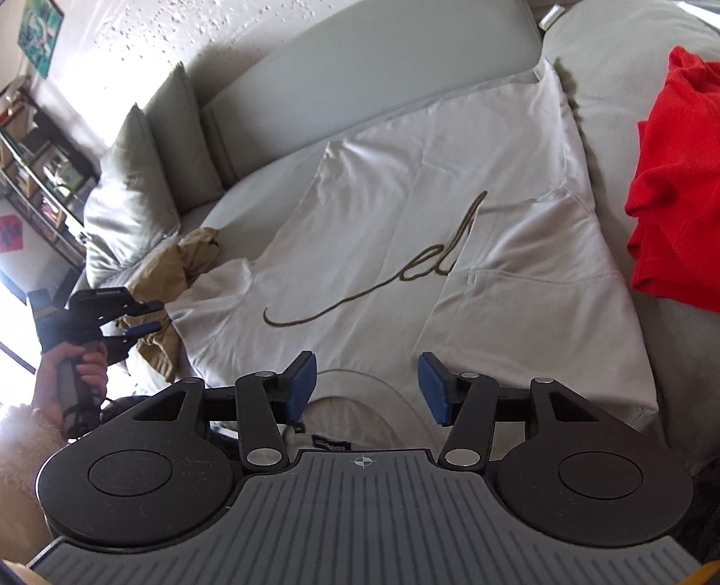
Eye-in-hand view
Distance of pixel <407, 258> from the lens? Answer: 29 cm
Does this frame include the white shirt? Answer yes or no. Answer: Yes
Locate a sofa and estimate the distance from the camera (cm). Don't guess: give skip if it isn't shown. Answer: <361, 81>, 58 cm
